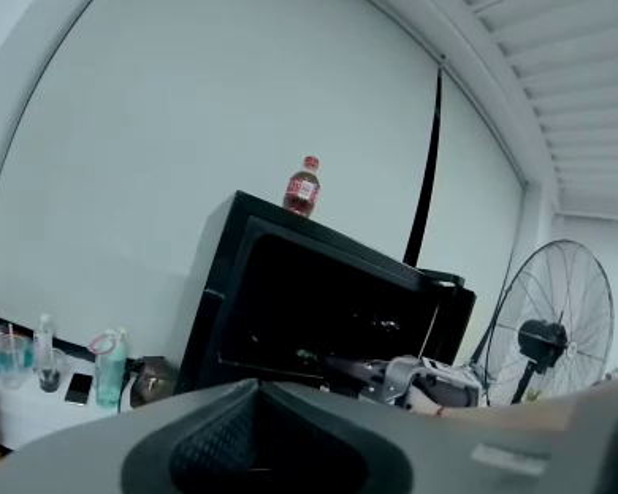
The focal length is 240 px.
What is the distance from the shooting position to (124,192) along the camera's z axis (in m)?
0.575

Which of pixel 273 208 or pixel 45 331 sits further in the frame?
pixel 45 331

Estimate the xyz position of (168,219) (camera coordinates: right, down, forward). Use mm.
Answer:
(-426, -93, 651)

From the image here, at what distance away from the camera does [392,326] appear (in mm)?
416

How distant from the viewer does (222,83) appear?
713 mm

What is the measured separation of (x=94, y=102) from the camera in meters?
0.499

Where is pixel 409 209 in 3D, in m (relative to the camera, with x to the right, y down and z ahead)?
(0.511, -0.189, 1.216)

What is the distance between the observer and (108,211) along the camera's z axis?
0.552 metres

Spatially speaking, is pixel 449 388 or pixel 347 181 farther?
pixel 347 181

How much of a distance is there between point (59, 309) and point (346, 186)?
1144 millimetres

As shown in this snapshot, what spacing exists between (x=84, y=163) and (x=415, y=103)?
1.570 m

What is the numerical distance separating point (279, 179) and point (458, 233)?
125.6 cm

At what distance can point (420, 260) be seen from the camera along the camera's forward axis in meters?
1.271

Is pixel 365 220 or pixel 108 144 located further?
pixel 365 220

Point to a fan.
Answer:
(549, 334)

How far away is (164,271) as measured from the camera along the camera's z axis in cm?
64.9

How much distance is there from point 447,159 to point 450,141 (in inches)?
5.74

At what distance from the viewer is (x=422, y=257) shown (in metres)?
1.278
